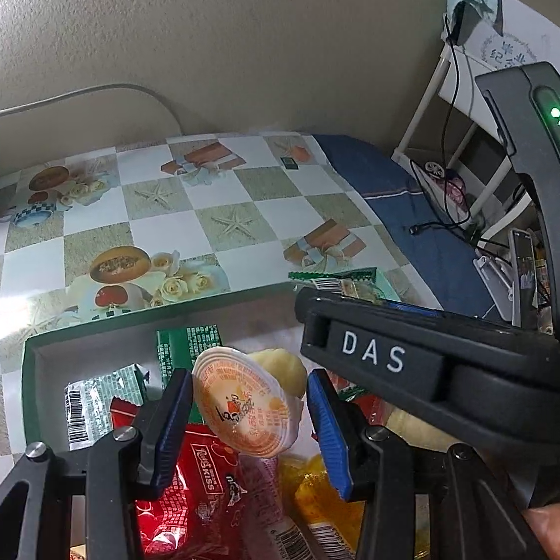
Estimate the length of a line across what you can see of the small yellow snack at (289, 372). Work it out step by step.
Real span: about 2.2 cm
Edge pixels: (266, 349), (305, 388)
Span in the image = sqrt((305 - 266)^2 + (388 - 349)^2) = 55 px
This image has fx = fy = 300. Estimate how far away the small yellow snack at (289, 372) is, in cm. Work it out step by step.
Distance from the camera = focal length * real span / span in the image = 300 * 2.2 / 55 = 12.0 cm
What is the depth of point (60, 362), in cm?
17.5
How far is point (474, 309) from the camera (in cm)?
30.2
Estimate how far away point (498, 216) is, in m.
0.568
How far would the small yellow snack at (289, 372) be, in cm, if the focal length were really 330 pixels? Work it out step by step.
Distance from the camera = focal length * real span / span in the image = 330 * 2.2 / 55 = 13.2 cm
